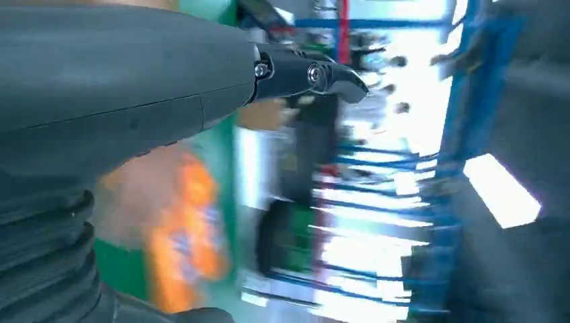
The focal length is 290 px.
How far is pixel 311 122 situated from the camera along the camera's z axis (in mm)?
895

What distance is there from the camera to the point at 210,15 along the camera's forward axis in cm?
57.7
